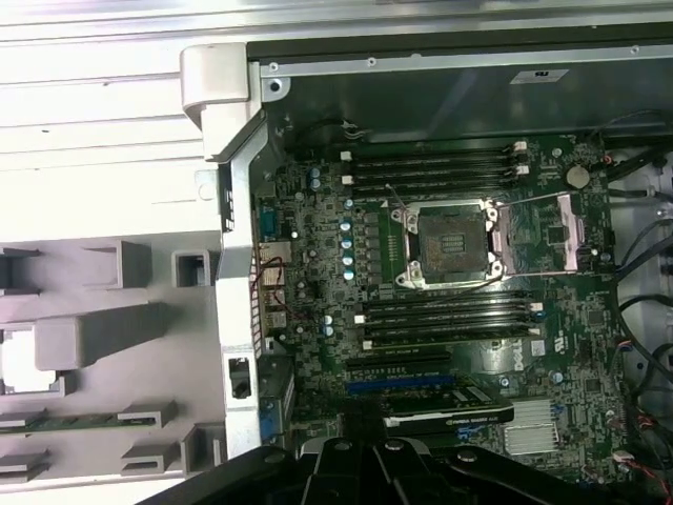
Query: The spot at 348,336 — depth in centimetres? Leave out the unit.
Result: 35.2
Query: How far from the camera would you say the spot at 146,204 is in centimetres? Leave out the unit.
Result: 37.4
Query: Determine the distance from the spot at 442,53 to the spot at 359,361. Report lengths in centimetres. Leave out the unit.
Result: 23.9
Query: the depth at the spot at 435,280 in centimetres? Leave out the unit.
Result: 35.7
Query: From the camera, how far is the spot at 121,225 in centimetres? Leave out the unit.
Result: 37.2
Query: How far does the spot at 442,53 lie from the point of view of this shot in centimetres? Leave out the unit.
Result: 21.2
